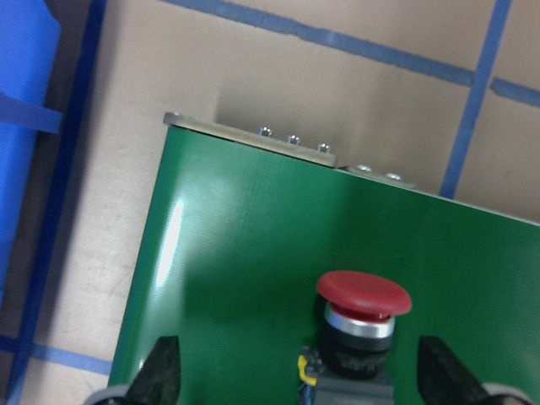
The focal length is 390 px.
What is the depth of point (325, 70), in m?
0.24
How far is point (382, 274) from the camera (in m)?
0.18
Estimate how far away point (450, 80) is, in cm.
24.3
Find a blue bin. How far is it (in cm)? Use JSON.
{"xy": [29, 29], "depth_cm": 20.0}
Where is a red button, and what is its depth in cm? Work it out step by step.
Location: (357, 291)
Edges: (317, 284), (411, 302)
Size in pixels = sqrt((411 - 317)**2 + (302 - 284)**2) = 96 px
True size ~ 4.2 cm
Depth = focal length * true size / size in pixels = 390 * 4.2 / 96 = 17.1 cm
